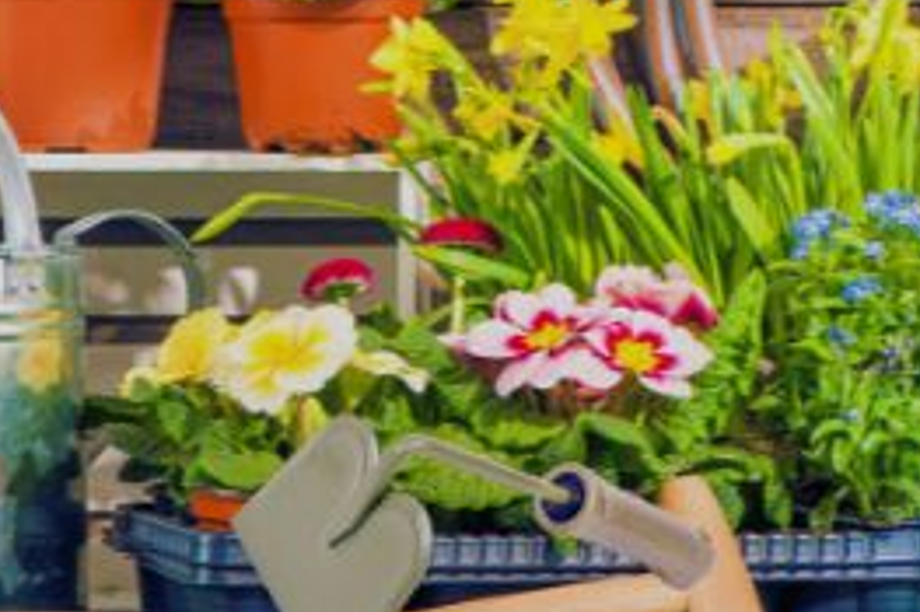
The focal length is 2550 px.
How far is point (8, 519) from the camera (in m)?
1.235
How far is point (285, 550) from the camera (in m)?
1.098
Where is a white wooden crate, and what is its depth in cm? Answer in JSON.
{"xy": [61, 201], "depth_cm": 148.3}
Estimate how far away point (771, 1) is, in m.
1.553
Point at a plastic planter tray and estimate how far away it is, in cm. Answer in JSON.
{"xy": [785, 568], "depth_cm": 118.8}
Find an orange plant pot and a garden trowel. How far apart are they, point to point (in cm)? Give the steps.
Orange plant pot: at (64, 43), depth ~ 137.9 cm
Garden trowel: at (390, 536), depth ~ 107.1 cm
Difference in the image plane ~ 27.0 cm
Depth difference = 137.9 - 107.1 = 30.8 cm
Total distance = sqrt(difference in the image plane**2 + depth difference**2) = sqrt(27.0**2 + 30.8**2) = 41.0 cm
